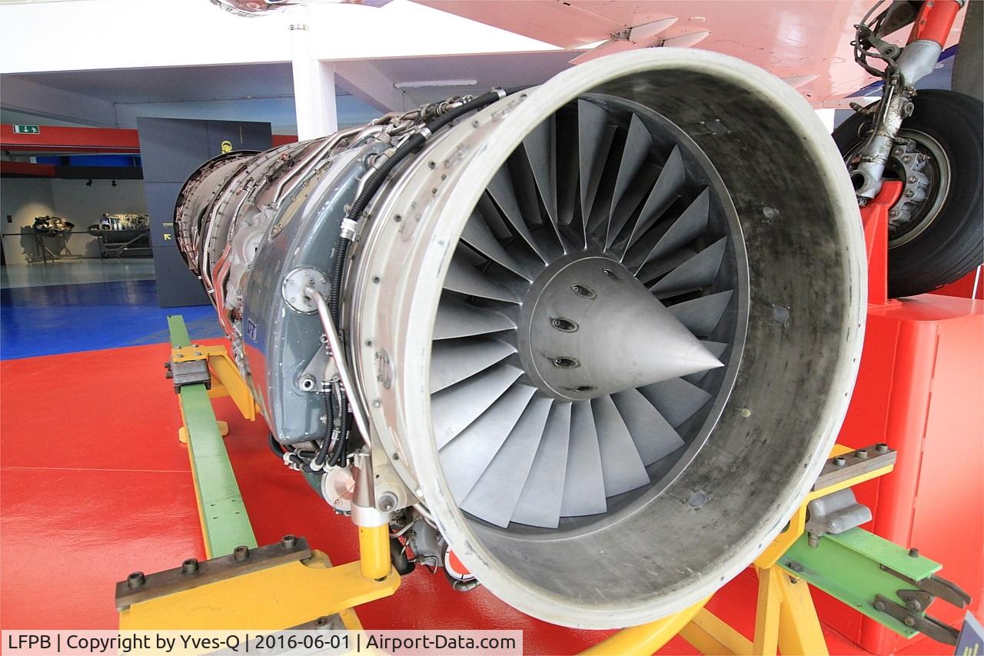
1. What depth does the camera see the surface at [562, 275] at? Reply in plain English.
It's about 114.5 cm away.
2. So how far away from us is the electrical cable seen at [357, 213] in this picture? Reply in plain English.
Around 106.4 cm.
3. Find the real distance, not the image one, between the yellow engine stand seen at [377, 571] and the electrical cable seen at [357, 213]. Reply in plain English.
54.9 cm or so.
4. Can you tell how far the silver metal pipe seen at [340, 358] is from the camera? Reply in plain English.
Roughly 98.3 cm from the viewpoint.
5. What depth would a depth sensor at the camera report for the surface at [795, 555]? Reply in plain English.
Around 128.0 cm.
6. So how far away from us is the engine nose cone seen at [600, 332] in this picture? Reply in plain English.
It's about 101.8 cm away.
7. Give me the depth of the yellow engine stand seen at [377, 571]. Reply in plain English.
105.5 cm or so.
8. Give the 3D distance separating the surface at [540, 266] and the silver metal pipe seen at [340, 358]. Reply in plain English.
Looks like 38.6 cm.
